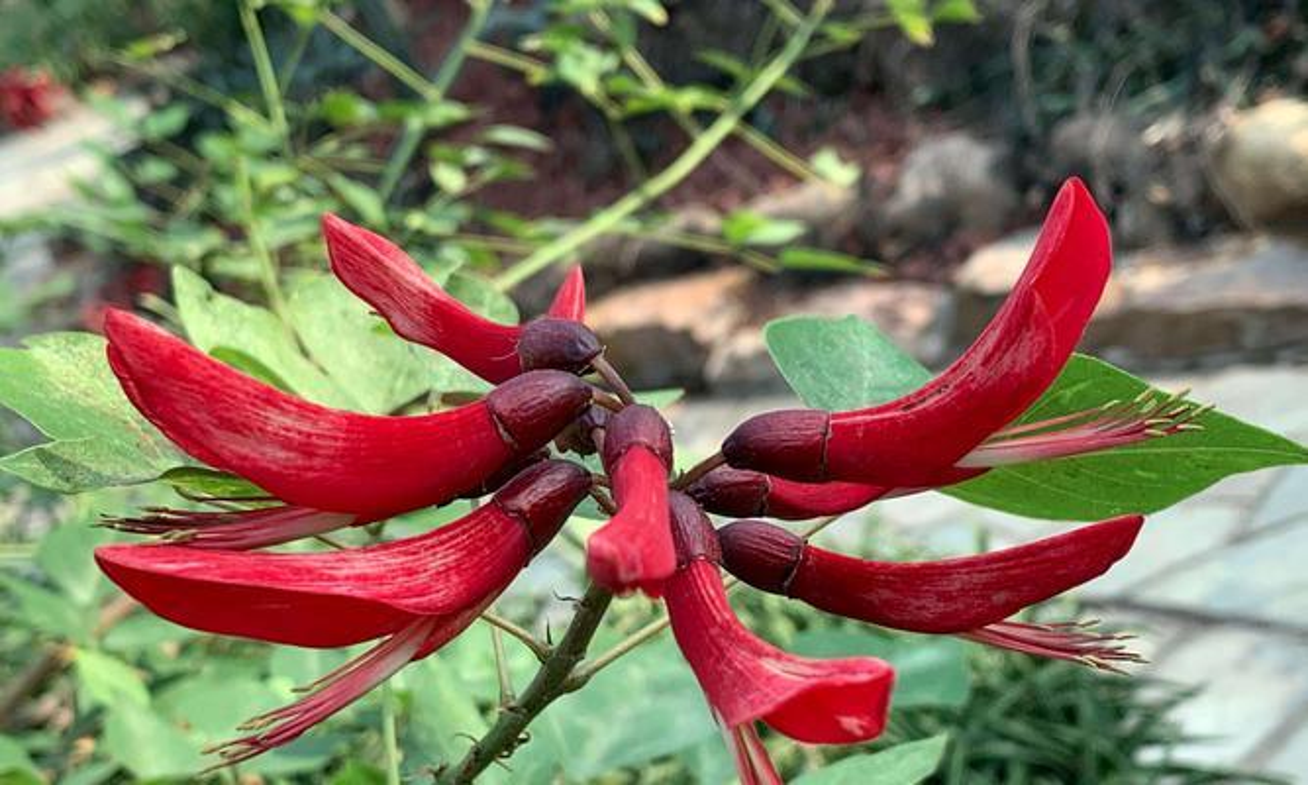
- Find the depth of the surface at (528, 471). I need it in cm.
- 26.5 cm
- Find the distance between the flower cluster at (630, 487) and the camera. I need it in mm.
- 253 mm
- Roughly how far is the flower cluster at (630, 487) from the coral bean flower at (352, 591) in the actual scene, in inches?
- 1.3 in
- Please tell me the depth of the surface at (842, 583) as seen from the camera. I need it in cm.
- 26.8 cm
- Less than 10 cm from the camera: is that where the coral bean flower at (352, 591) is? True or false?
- false
